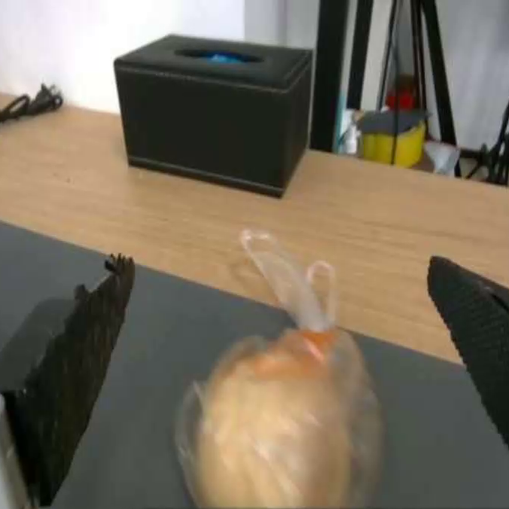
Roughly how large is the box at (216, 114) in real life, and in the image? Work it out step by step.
Real size ≈ 21.4 cm
Edge pixels: (119, 104), (309, 125)
Apparent size = √((309 - 119)² + (125 - 104)²) = 191 px
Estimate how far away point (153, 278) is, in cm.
28.4
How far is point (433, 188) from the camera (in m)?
0.38
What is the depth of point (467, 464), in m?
0.19
